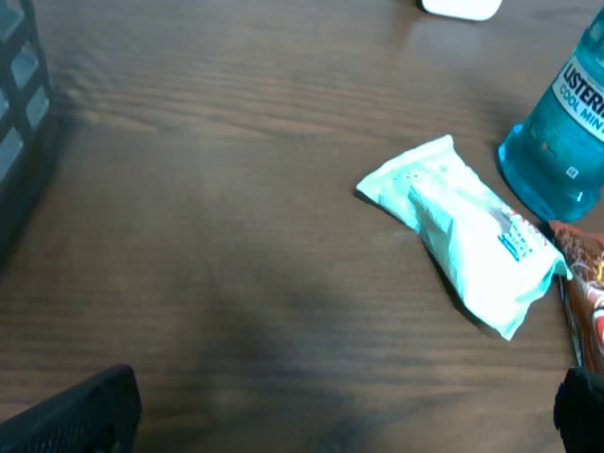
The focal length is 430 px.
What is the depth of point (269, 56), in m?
0.348
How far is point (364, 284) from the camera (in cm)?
24.1
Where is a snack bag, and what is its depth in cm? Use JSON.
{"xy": [596, 252], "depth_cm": 25.4}
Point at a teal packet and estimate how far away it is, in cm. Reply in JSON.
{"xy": [498, 258], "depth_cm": 22.9}
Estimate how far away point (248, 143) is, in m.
0.286
